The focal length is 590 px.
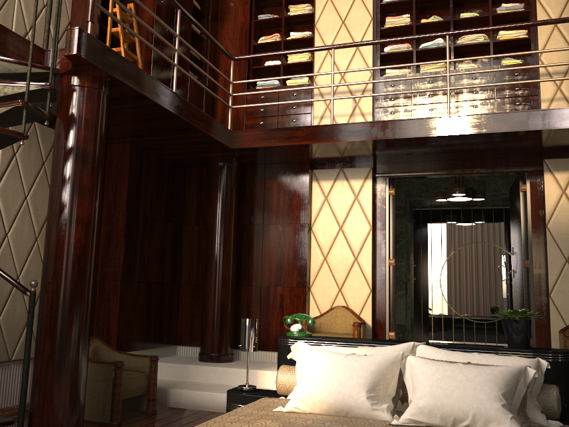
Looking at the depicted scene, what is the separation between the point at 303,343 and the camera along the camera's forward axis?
2783 mm

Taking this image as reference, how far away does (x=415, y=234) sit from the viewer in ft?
24.1

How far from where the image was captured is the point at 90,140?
3.59 m

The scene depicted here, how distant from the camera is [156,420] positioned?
4.20 m

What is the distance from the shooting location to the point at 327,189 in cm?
577

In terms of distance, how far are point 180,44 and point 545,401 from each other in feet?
14.7

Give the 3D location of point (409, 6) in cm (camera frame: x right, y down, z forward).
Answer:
(129, -213, 606)

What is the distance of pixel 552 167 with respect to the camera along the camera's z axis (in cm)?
516

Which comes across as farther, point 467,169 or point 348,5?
point 348,5

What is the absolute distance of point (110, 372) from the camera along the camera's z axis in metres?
3.99

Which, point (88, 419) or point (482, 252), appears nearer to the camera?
point (88, 419)

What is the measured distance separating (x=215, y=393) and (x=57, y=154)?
2189 millimetres

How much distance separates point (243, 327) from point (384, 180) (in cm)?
287

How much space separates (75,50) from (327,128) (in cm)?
237

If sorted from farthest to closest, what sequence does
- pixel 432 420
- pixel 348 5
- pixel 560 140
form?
pixel 348 5
pixel 560 140
pixel 432 420

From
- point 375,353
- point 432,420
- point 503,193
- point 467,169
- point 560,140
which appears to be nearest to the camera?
point 432,420

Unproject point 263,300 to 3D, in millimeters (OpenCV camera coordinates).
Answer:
(-201, 836, 5725)

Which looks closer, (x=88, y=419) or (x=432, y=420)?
(x=432, y=420)

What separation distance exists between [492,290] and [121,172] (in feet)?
14.6

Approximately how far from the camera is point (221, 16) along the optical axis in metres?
6.50

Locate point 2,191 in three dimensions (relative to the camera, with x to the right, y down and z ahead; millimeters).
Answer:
(-1985, -155, 4118)

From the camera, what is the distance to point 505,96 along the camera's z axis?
5428mm

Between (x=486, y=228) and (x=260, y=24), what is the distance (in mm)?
3561
